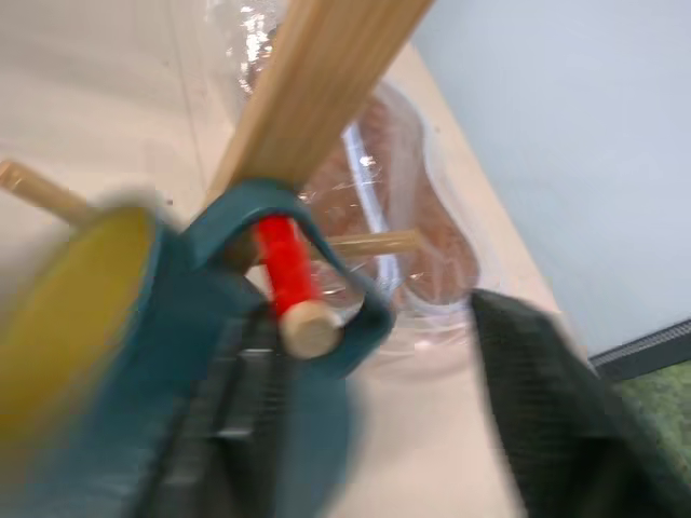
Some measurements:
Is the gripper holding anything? The gripper's dark fingers are around the mug, but it's unclear whether they are gripping it.
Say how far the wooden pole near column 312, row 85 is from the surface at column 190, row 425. ~7.0 centimetres
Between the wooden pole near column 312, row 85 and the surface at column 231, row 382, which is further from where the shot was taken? the wooden pole near column 312, row 85
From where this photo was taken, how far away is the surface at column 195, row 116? ~34.6 centimetres
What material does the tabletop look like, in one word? Wood
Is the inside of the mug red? No, the inside of the mug is yellow.
